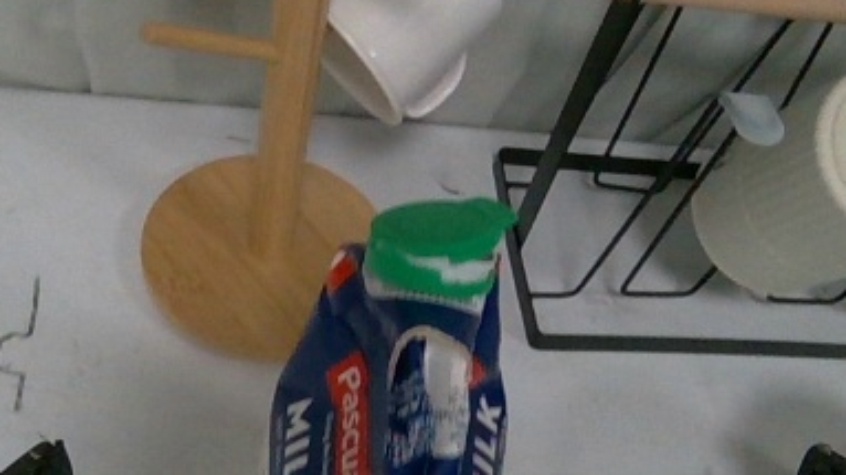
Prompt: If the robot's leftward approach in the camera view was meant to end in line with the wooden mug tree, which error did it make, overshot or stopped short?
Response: stopped short

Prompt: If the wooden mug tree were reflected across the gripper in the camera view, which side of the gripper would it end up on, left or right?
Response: right

